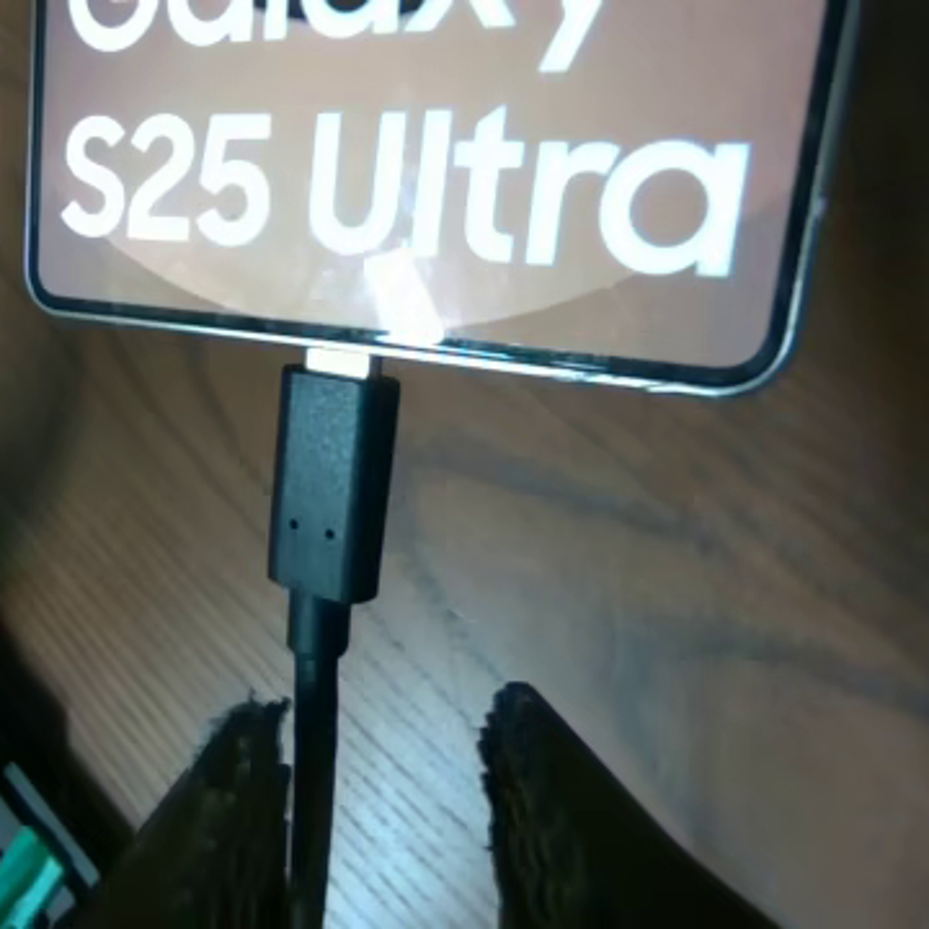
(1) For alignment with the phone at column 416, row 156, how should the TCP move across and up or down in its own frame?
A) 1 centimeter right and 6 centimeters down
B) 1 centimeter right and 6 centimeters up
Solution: B) 1 centimeter right and 6 centimeters up
